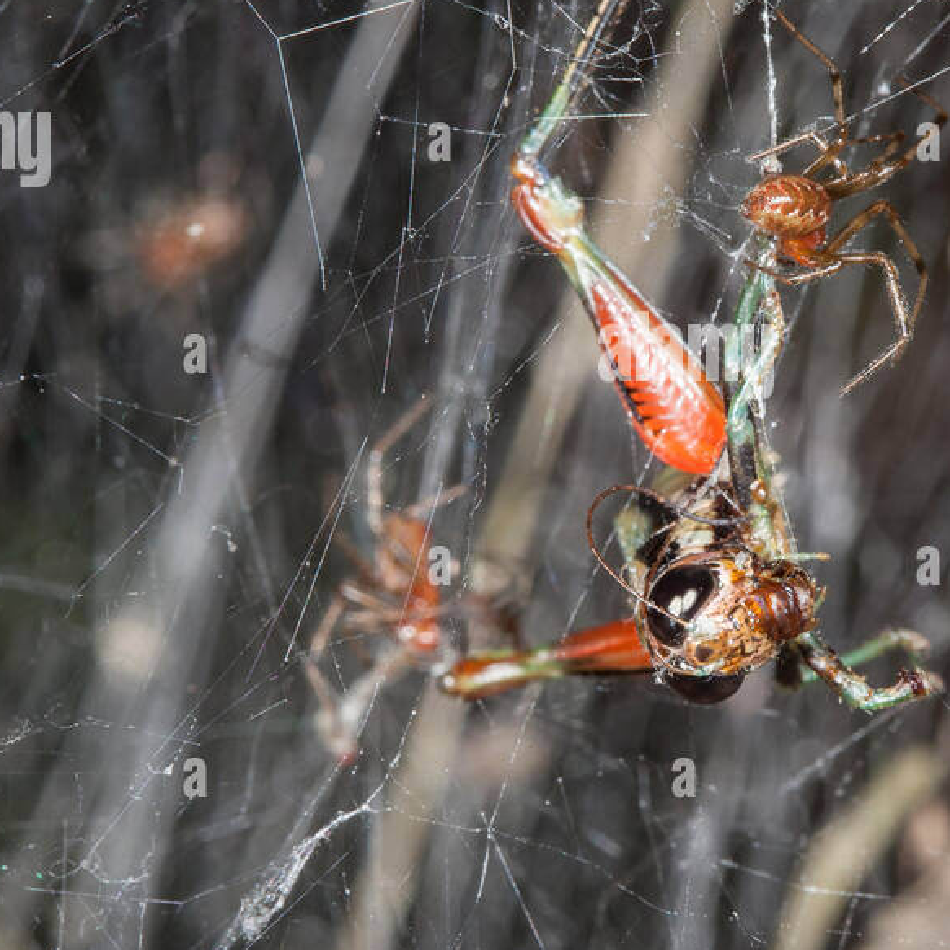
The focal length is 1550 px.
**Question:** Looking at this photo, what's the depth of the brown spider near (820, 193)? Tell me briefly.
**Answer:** Approximately 5 centimeters.

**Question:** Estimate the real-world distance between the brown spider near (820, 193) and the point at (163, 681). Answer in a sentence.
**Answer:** That's roughly 3 centimeters.

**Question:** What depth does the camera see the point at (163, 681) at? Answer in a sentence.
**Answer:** The camera is 6 centimeters from the point at (163, 681).

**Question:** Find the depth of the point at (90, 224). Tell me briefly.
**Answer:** 6 centimeters.

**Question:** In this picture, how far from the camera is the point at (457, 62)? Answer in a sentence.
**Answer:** It's about 6 centimeters away.

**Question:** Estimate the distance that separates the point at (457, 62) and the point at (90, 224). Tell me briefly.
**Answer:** Approximately 2 centimeters.

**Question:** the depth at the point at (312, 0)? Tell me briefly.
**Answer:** Somewhere near 6 centimeters.

